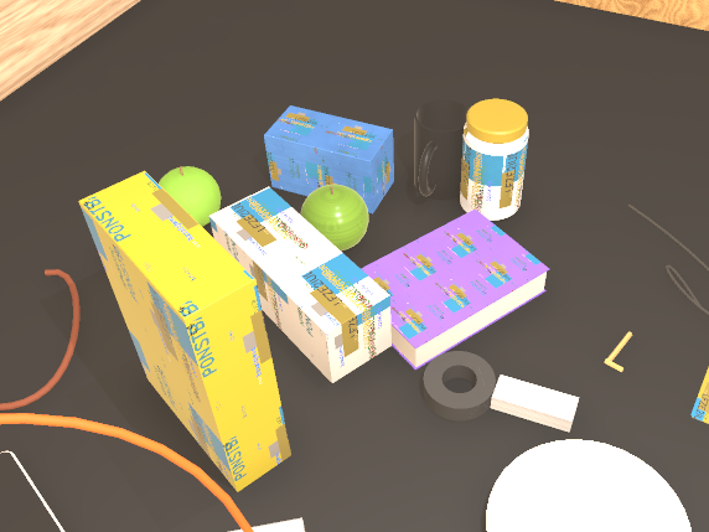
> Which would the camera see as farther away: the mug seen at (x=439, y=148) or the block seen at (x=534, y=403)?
The mug sits farther back.
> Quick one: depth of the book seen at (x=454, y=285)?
It's roughly 80.5 centimetres from the lens.
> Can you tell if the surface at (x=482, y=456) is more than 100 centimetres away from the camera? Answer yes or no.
no
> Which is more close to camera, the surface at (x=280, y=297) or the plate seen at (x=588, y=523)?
The plate seen at (x=588, y=523) is the nearer one.
